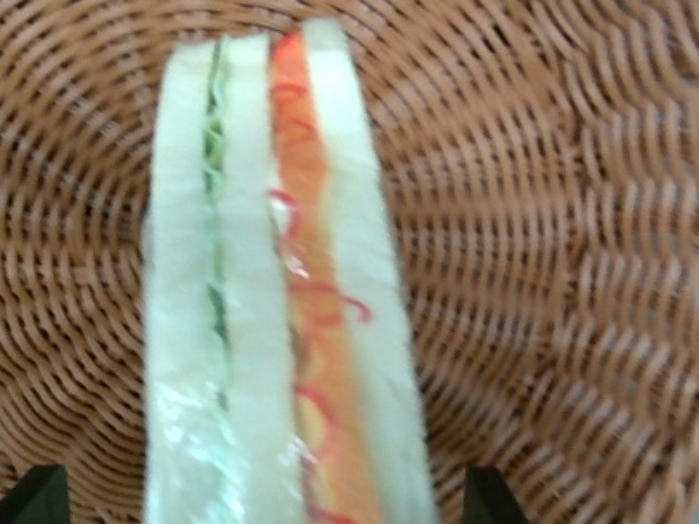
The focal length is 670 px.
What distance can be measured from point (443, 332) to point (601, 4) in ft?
0.33

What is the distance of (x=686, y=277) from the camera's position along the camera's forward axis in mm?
182

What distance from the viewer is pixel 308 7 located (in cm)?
19.0

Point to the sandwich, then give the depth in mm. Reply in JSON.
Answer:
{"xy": [281, 358], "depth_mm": 122}

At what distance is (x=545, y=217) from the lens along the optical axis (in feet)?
0.67

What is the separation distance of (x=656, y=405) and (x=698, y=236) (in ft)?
0.16

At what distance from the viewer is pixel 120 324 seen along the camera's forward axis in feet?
0.68

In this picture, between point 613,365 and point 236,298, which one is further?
point 613,365

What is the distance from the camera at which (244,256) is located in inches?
5.28

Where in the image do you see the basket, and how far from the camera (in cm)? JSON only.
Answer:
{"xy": [578, 185], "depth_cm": 20.3}

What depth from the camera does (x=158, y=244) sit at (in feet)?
0.45

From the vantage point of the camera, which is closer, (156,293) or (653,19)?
(156,293)

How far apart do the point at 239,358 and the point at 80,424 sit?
0.388 feet

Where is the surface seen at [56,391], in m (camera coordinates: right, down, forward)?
(-0.093, 0.041, 0.208)

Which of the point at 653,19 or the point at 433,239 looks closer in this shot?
the point at 653,19

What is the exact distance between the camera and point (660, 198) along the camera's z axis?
18.4cm

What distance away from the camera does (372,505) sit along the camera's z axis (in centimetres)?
11.2

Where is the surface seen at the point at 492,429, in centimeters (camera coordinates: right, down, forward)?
(4.7, 5.5, 22.3)

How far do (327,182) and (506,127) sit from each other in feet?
0.25
